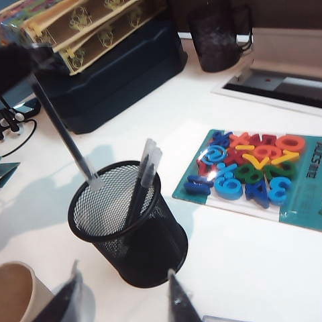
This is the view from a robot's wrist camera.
Operator: At what distance from the camera does the pen container at <129, 231> appear? (Unit: cm)
Robot: 24.2 cm
Operator: camera to point <220, 203> distance pls
(Unit: cm)
Robot: 34.9 cm
Operator: what is distance of point <65, 276> to the camera
(Unit: cm)
Robot: 35.1 cm
Operator: Work out how far point <196, 183> is from the camera's viewpoint. (Unit: cm)
Robot: 37.0 cm
Operator: Of point <59, 20> and point <255, 285>, which sits deeper in the scene?
Robot: point <59, 20>
